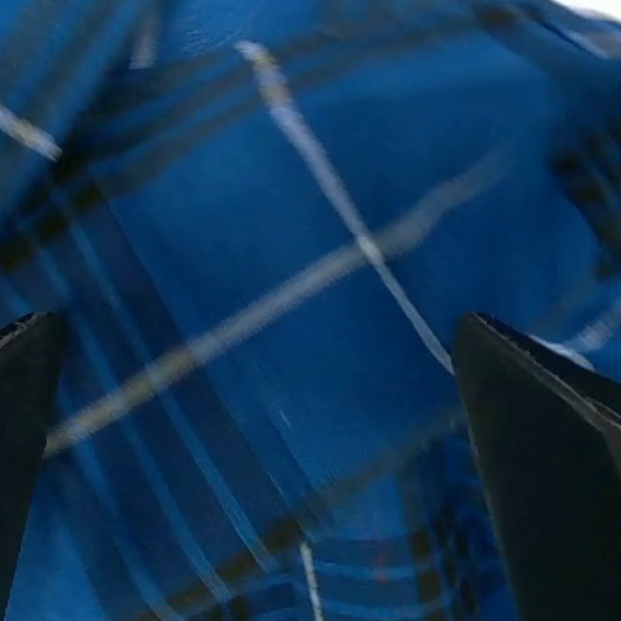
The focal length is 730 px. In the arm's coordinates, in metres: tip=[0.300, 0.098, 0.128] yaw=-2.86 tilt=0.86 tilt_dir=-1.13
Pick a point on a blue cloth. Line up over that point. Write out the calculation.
Blue cloth: pixel (275, 193)
Going straight down, the gripper lands at: (264, 325)
Gap right in the image ~ 0.002 m
Gap up in the image ~ 0.030 m
Image right, in the arm's axes = (cos(yaw), sin(yaw)) = (cos(-2.86), sin(-2.86)) = (-0.961, -0.278)
Image up, in the arm's axes = (-sin(yaw), cos(yaw)) = (0.278, -0.961)
Move = gap right * image right + gap up * image up = 0.002 * (-0.961, -0.278) + 0.030 * (0.278, -0.961) = (0.006, -0.029) m
Target = tip + move = (0.300, 0.098) + (0.006, -0.029) = (0.306, 0.069) m
Length of the move = sqrt(0.006**2 + (-0.029)**2) = 0.030 m
Lined up before the move (within 0.02 m)? 0.030 >= 0.02, so no
